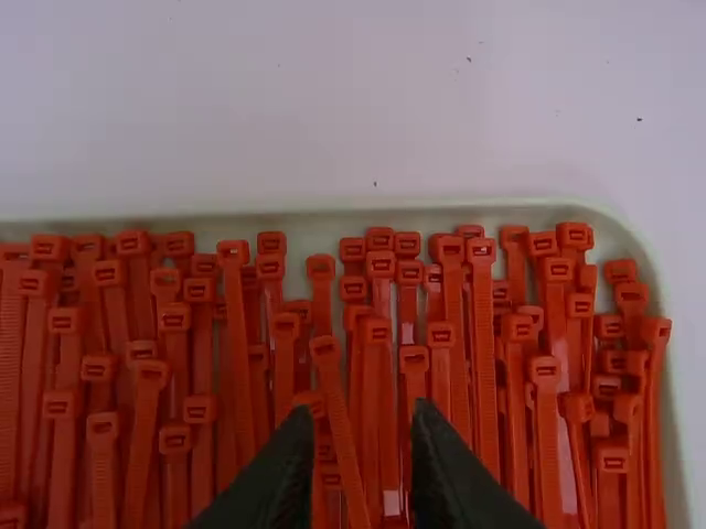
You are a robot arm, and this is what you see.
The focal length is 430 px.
end effector tip to the strap at (x=324, y=347) distance (metres):
0.048
